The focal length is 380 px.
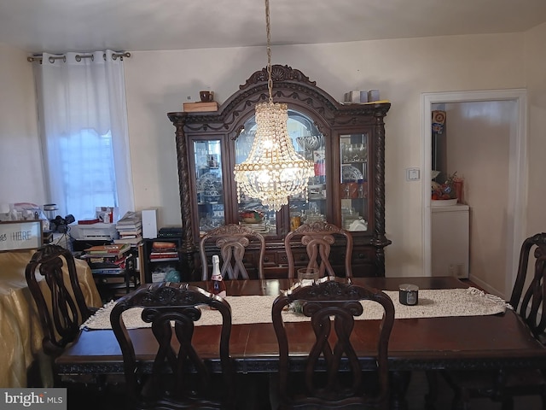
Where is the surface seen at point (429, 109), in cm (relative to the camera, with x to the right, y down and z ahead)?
(136, -83, 333)

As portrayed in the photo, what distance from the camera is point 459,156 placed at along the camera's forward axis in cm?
436

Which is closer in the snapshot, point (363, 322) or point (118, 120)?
point (363, 322)

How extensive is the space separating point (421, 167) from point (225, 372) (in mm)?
2640

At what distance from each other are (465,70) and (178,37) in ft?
7.91

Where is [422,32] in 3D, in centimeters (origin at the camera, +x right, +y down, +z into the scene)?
(123, -141, 314)

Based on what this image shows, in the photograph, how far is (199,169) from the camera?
3.13 m

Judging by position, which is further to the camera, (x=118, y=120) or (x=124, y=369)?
(x=118, y=120)

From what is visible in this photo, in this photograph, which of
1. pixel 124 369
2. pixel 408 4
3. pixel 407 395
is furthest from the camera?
pixel 408 4

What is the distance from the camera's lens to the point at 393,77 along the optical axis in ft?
10.9

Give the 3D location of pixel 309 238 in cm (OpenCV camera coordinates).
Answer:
(24, 23, 256)

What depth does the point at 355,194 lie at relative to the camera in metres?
3.16

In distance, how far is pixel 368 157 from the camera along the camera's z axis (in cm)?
306

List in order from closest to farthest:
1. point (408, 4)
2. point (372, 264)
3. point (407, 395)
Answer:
point (407, 395)
point (408, 4)
point (372, 264)

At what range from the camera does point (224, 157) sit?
3.08 metres

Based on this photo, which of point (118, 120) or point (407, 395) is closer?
point (407, 395)

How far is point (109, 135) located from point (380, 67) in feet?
8.03

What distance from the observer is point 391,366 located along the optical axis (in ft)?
4.84

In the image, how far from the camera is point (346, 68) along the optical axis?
332 cm

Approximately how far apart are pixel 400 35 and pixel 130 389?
10.4 feet

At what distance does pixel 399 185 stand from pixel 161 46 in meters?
2.39

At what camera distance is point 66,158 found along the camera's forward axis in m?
3.38

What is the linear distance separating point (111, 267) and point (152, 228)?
462 millimetres
